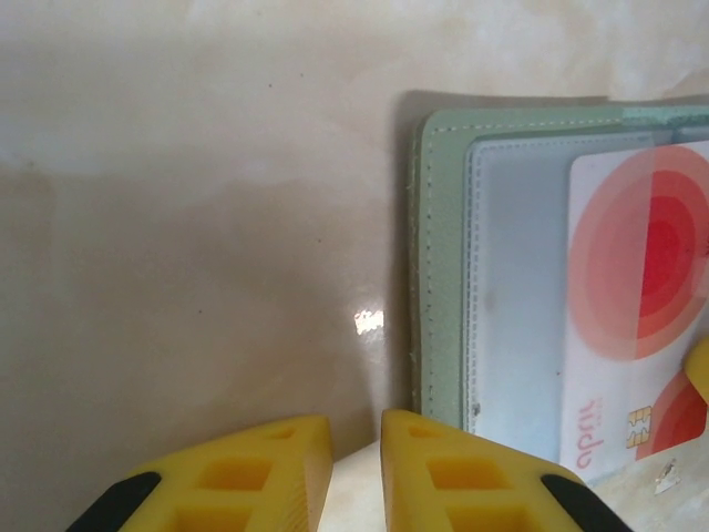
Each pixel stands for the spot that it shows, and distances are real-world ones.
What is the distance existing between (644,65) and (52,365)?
5.46 inches

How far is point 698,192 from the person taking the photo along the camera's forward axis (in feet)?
0.365

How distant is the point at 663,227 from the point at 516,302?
0.049 meters

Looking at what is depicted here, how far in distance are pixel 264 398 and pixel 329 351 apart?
0.050 feet

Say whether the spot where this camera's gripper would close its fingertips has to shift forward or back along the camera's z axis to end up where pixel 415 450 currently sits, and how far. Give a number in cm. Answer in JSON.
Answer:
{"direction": "back", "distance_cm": 2.3}

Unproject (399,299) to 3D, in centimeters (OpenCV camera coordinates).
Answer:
(1.1, 0.6, 9.0)

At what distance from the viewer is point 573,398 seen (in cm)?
11.0

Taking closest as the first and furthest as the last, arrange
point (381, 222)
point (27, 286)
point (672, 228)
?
point (27, 286) < point (381, 222) < point (672, 228)

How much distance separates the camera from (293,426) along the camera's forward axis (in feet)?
0.264

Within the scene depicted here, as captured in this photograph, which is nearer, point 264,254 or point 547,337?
point 264,254

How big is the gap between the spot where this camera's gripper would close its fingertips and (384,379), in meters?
0.013

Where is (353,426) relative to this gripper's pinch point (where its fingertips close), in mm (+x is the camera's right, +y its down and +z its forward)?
(1, -1, 0)

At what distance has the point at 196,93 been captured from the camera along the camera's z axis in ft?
0.215

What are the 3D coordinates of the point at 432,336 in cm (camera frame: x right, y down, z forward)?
(1.7, 1.4, 8.9)

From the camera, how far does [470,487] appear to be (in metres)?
0.071

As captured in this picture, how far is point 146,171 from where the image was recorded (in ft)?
0.214

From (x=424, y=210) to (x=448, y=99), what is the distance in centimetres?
2.2

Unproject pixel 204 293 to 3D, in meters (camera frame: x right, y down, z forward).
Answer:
(-0.024, 0.004, 0.073)

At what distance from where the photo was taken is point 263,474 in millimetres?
71

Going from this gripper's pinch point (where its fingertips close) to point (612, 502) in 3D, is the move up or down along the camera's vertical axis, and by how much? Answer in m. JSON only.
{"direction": "down", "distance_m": 0.047}

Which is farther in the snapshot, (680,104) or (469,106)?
(680,104)

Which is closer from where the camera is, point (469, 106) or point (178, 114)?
point (178, 114)

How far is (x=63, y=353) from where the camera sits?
0.218ft

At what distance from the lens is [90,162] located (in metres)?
0.062

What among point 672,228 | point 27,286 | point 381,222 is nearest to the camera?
point 27,286

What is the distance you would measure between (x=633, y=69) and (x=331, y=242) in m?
0.086
